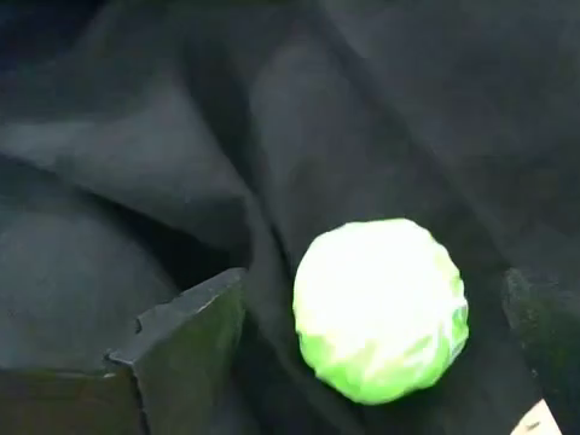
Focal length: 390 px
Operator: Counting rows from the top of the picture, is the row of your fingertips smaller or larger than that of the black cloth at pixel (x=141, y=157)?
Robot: The row number is larger for the fingertips.
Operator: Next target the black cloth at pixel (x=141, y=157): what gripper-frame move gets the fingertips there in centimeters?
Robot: That's 7.0 cm to the left, 3.4 cm up and 1.6 cm forward.
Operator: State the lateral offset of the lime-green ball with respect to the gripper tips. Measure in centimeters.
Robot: From here, 0.2 cm to the left.
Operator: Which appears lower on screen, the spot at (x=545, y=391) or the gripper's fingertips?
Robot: In the shot, the spot at (x=545, y=391) appears lower than the gripper's fingertips.
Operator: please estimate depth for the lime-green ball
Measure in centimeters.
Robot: About 9.6 cm.
